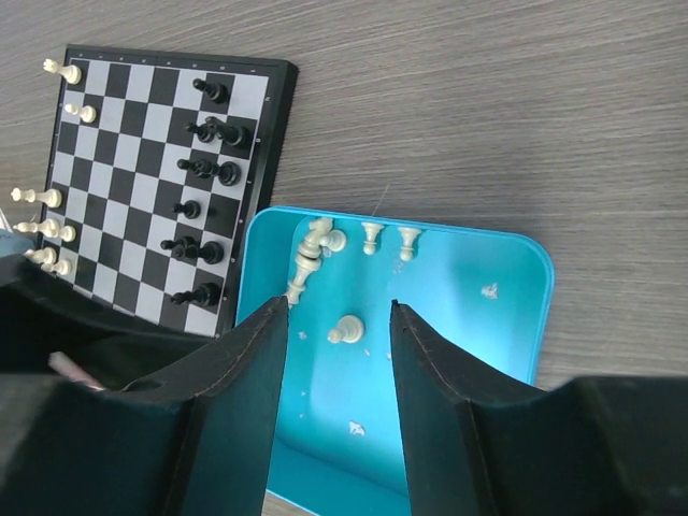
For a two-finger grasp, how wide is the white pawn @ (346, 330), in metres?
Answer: 0.023 m
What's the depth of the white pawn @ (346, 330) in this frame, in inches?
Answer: 11.7 in
